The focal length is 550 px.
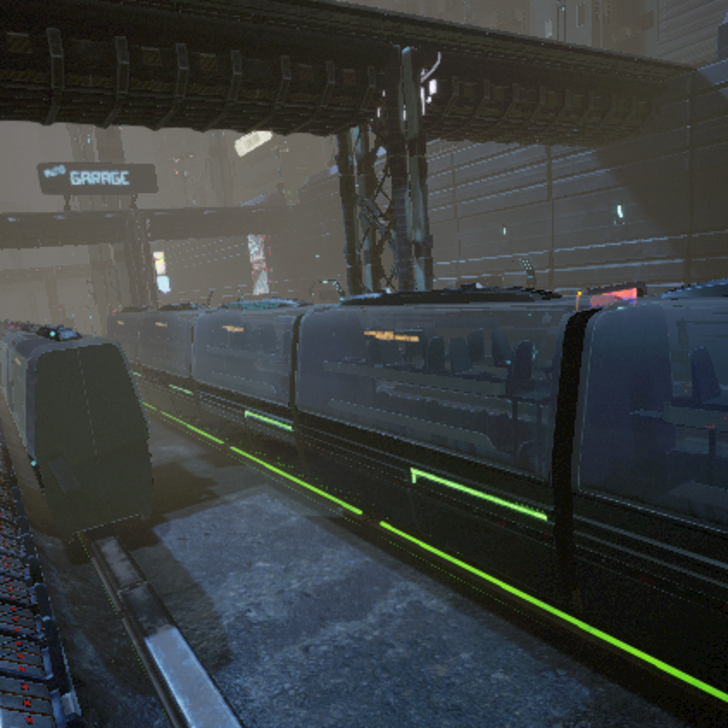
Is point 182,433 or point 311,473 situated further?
point 182,433

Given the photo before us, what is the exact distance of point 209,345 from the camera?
21082 mm

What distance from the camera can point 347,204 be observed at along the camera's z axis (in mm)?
18886

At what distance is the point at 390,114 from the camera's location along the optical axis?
54.1 feet

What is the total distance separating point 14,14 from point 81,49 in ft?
4.20

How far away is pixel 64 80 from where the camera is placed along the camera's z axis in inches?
434

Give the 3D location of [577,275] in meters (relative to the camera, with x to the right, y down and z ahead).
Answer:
(9.76, -4.10, 27.82)

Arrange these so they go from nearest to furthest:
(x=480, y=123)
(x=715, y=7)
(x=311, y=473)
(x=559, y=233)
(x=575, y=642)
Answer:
(x=575, y=642) → (x=311, y=473) → (x=480, y=123) → (x=559, y=233) → (x=715, y=7)

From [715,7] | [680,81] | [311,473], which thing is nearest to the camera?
[311,473]

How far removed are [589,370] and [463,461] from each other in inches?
118

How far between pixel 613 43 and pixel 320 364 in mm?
36759

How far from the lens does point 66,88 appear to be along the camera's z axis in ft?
36.9

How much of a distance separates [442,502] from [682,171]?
19322 millimetres

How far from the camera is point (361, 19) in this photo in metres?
14.5

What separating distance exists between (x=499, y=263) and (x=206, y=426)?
18061 millimetres

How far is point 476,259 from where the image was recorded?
32.3 meters

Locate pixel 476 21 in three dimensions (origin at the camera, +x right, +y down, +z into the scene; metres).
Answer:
(7.97, -25.31, 43.41)

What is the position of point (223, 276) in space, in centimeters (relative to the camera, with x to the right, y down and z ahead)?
(-1609, -967, 6070)

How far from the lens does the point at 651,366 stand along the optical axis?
9722 millimetres

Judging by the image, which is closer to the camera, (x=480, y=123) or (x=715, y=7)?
(x=480, y=123)

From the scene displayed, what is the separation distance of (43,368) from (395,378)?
27.4 ft

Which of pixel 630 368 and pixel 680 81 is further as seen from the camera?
pixel 680 81

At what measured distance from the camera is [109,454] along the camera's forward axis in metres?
13.4
